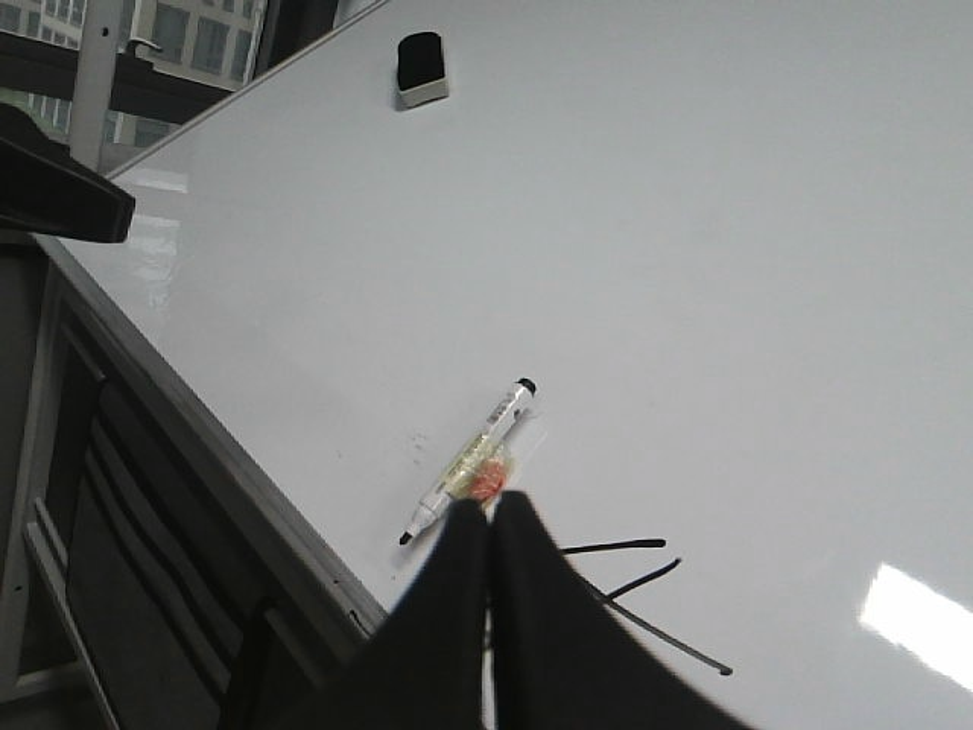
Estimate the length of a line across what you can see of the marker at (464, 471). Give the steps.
True size ~ 12.2 cm
Opposite edges: (411, 539), (534, 385)
Apparent size = sqrt((534 - 411)**2 + (539 - 385)**2) = 197 px
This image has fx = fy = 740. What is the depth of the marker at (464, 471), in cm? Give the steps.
Distance = focal length * true size / apparent size = 740 * 12.2 / 197 = 45.8 cm
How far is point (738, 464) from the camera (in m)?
0.425
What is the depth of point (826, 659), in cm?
34.9
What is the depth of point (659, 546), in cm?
40.7
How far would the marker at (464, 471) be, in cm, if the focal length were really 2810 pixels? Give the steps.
Distance = focal length * true size / apparent size = 2810 * 12.2 / 197 = 174.0 cm
